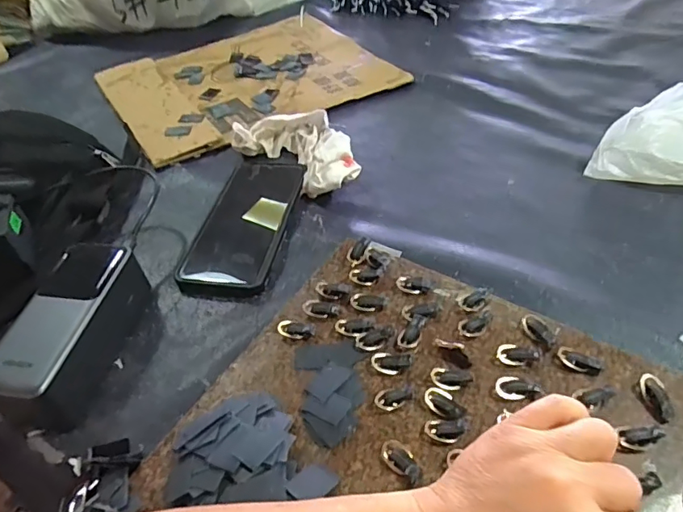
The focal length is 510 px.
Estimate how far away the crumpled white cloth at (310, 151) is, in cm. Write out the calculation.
Opposite edges: (234, 122), (338, 188)
Real span ≈ 12.3 cm
Apparent span = √((338 - 234)² + (188 - 122)²) = 123 px
Distance = focal length × real span / apparent span = 510 × 12.3 / 123 = 51.0 cm
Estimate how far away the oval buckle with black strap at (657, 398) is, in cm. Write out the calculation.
Opposite edges: (644, 373), (666, 423)
Real span ≈ 3.2 cm
Apparent span = √((666 - 644)² + (423 - 373)²) = 55 px
Distance = focal length × real span / apparent span = 510 × 3.2 / 55 = 29.7 cm
